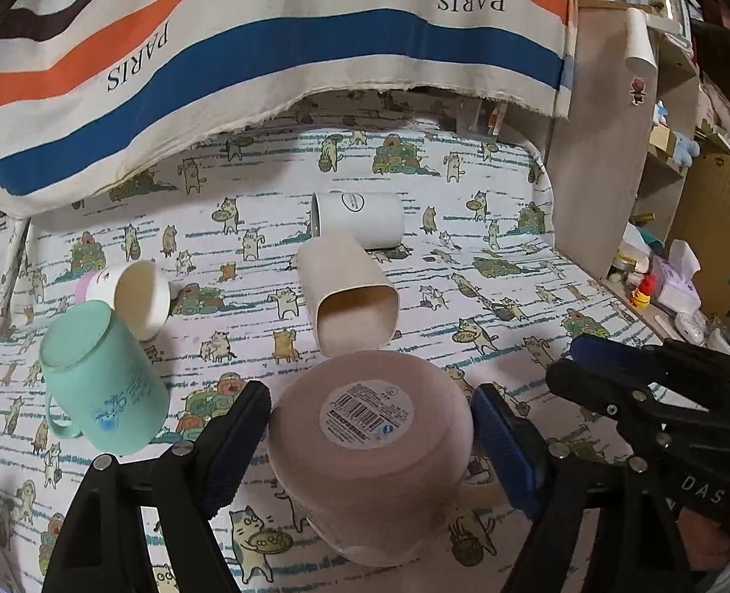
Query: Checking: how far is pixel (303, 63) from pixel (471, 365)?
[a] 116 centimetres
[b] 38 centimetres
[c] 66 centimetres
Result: b
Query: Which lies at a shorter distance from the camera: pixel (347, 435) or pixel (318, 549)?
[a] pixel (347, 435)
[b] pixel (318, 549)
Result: a
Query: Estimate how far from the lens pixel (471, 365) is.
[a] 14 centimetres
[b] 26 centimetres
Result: b
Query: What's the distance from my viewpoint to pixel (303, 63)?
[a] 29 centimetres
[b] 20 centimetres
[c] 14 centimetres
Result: a
